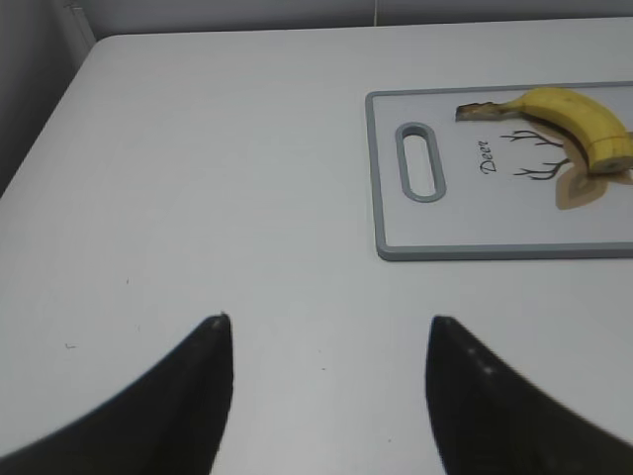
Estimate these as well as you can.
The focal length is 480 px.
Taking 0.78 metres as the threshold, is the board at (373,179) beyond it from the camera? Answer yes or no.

no

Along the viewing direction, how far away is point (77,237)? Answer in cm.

44.0 centimetres

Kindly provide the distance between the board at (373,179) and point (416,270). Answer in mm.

106 millimetres

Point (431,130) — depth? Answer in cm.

50.0 centimetres

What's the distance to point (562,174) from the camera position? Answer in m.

0.450 metres

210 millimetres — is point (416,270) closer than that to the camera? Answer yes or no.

no

